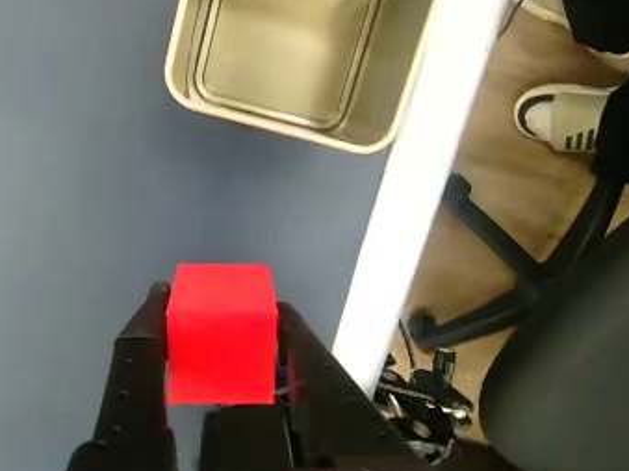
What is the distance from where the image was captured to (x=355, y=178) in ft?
0.804

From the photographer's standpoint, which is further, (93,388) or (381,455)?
(93,388)

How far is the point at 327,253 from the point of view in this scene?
25.3cm

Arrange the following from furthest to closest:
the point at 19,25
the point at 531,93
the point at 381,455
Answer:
the point at 531,93, the point at 19,25, the point at 381,455

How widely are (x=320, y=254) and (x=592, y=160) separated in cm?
93.9

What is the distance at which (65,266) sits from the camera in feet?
0.743

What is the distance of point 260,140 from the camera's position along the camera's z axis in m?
0.229

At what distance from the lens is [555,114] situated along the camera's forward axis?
90.1cm

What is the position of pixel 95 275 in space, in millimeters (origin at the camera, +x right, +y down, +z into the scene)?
(-117, 22, 231)

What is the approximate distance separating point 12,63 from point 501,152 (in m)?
0.935

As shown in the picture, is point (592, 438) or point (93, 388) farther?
point (592, 438)

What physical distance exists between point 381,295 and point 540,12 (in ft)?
2.801

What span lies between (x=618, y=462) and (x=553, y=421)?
9.2cm

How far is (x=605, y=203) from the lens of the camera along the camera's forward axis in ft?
2.982

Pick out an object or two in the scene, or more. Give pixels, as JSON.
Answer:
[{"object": "red cube", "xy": [219, 332]}, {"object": "container", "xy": [308, 0]}]

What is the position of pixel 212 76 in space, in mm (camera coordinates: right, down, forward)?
(-49, -76, 209)

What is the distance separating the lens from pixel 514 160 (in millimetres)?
983

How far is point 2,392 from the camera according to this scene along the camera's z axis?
0.784 feet
